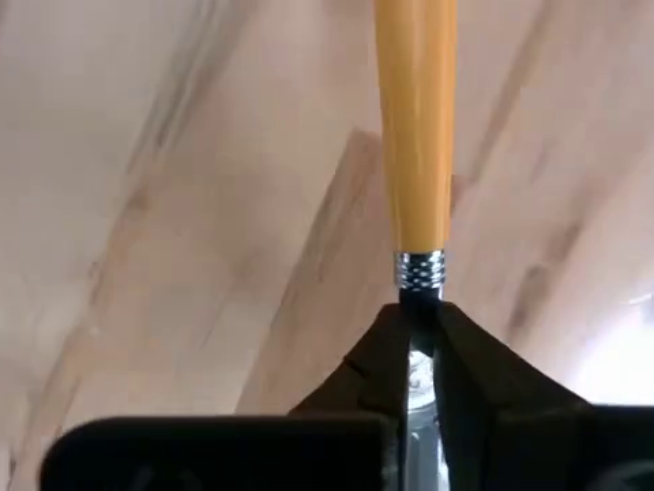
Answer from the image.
lens-to-spot at (165,239) distance: 13 cm
the spot at (68,298) vs the spot at (410,302) farther: the spot at (68,298)
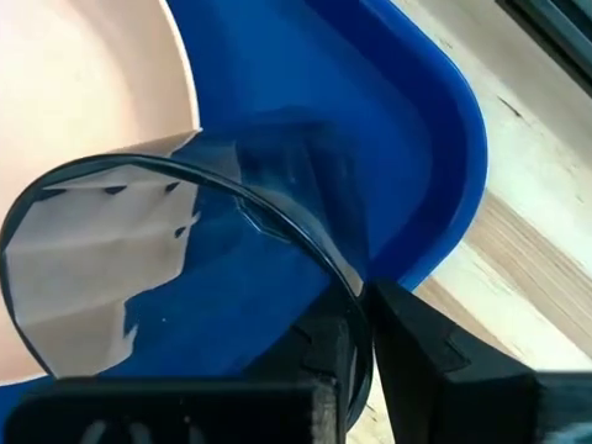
lens-to-spot at (511,83) distance: 19 cm
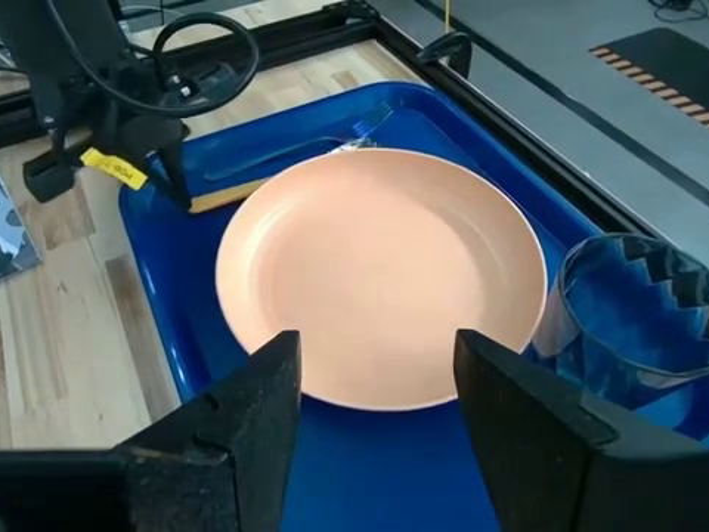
lens-to-spot at (567,173) distance: 46 cm
